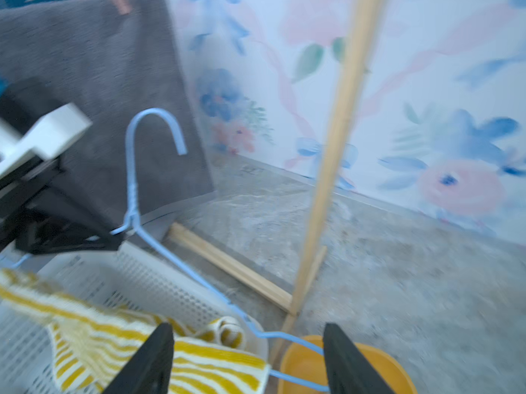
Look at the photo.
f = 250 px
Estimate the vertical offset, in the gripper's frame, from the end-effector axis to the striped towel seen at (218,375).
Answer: Around 6.1 in down, I think.
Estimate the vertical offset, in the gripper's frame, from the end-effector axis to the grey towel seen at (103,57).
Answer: Around 3.5 in up, I think.
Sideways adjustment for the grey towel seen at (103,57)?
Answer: Approximately 9.2 in left.
